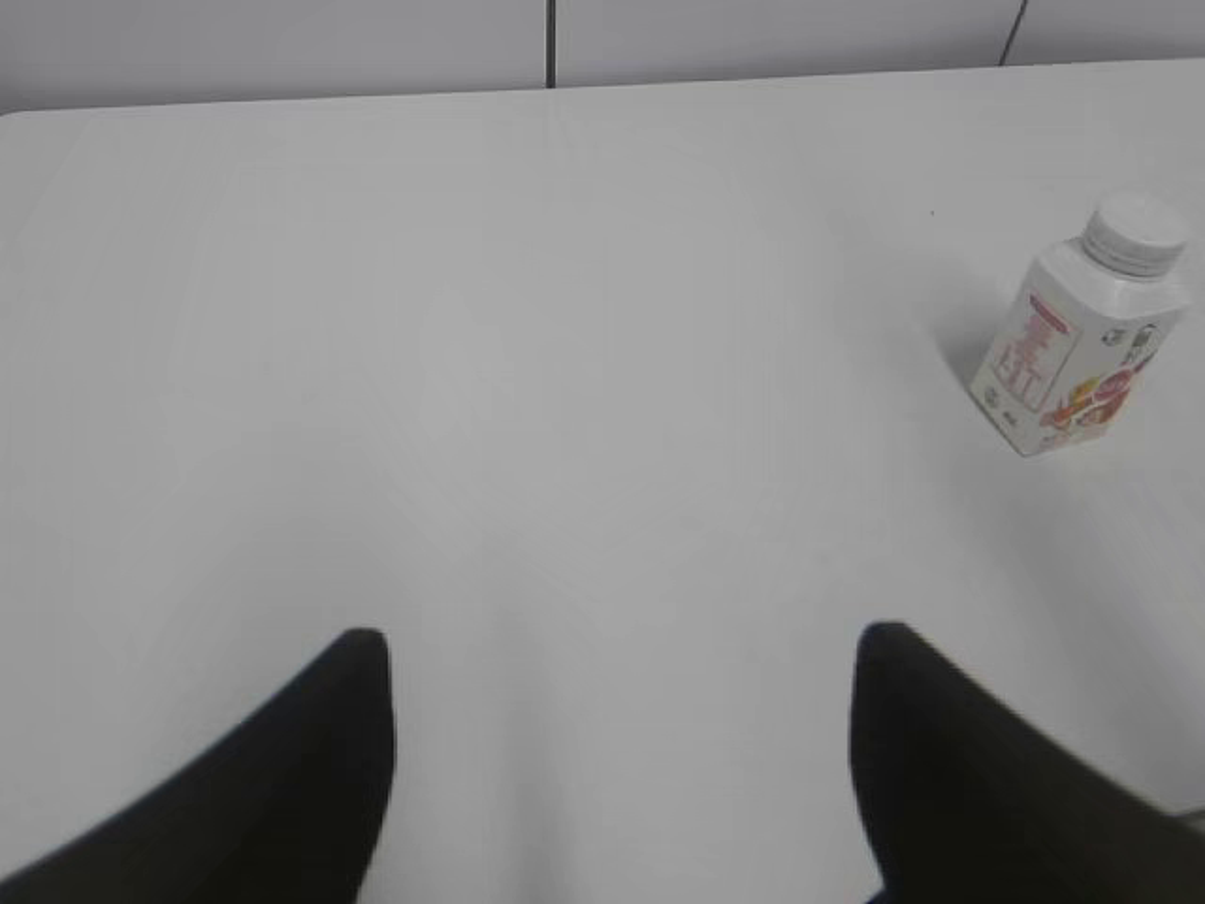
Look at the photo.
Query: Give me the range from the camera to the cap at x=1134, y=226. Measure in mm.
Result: About 412 mm from the camera.
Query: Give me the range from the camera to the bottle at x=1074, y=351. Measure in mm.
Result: About 433 mm from the camera.
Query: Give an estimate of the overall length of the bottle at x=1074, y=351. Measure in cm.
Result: Probably 12.9 cm.
